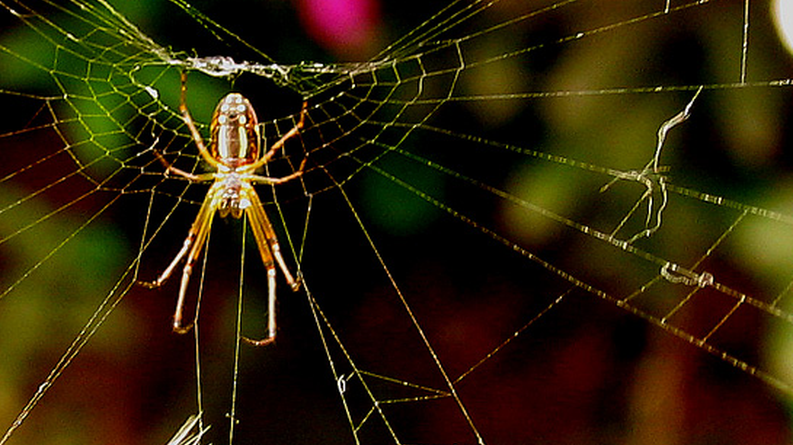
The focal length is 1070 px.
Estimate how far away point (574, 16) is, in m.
0.081
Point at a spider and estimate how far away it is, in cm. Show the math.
Location: (233, 194)
Edge pixels: (233, 95), (245, 339)
Apparent span = sqrt((245 - 233)**2 + (339 - 95)**2) = 244 px
Real span ~ 1.9 cm
Depth = focal length * real span / apparent span = 1070 * 1.9 / 244 = 8.3 cm
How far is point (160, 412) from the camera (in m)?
0.098
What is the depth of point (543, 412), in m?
0.099
